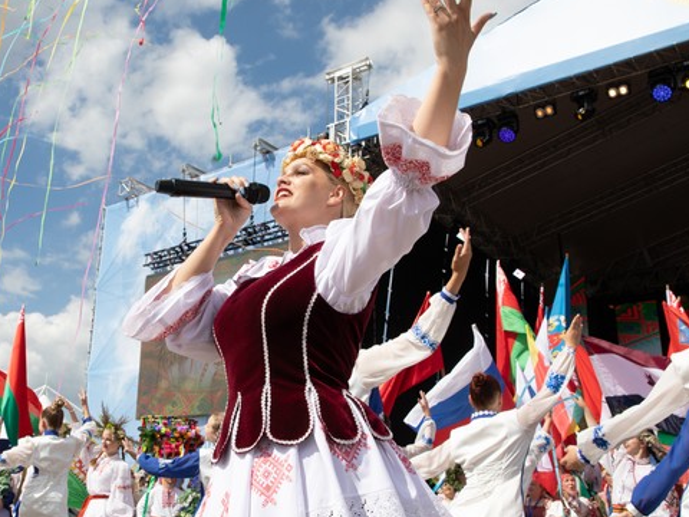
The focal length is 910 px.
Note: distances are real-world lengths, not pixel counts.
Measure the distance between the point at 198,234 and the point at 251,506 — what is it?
62.4 feet

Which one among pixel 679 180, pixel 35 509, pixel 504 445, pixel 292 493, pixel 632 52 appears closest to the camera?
pixel 292 493

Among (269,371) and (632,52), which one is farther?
(632,52)

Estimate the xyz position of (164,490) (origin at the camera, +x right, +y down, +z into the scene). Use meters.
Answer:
(-2.52, 3.25, 12.54)

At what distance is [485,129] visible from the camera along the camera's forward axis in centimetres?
1297

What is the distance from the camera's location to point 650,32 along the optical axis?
10920mm

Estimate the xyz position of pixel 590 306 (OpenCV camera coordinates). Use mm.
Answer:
(5036, 1003, 19598)

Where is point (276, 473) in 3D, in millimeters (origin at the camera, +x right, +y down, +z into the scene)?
(-148, 466, 1973)

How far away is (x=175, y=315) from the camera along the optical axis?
2.37 m

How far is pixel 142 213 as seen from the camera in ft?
73.7

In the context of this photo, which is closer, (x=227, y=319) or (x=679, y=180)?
(x=227, y=319)

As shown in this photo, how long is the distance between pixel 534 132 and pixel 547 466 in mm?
7441

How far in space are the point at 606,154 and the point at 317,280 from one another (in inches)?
575

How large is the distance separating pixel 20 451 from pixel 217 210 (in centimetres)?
635

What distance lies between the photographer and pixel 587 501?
352 inches

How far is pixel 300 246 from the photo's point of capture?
94.4 inches

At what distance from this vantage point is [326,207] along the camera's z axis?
2421mm

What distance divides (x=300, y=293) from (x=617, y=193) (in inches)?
619

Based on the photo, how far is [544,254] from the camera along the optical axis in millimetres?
18187

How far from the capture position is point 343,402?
2.09 m

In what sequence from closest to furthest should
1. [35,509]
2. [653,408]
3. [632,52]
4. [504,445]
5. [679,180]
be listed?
[653,408] < [504,445] < [35,509] < [632,52] < [679,180]

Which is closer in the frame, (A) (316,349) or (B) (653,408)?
(A) (316,349)

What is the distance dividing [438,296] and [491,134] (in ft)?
30.5
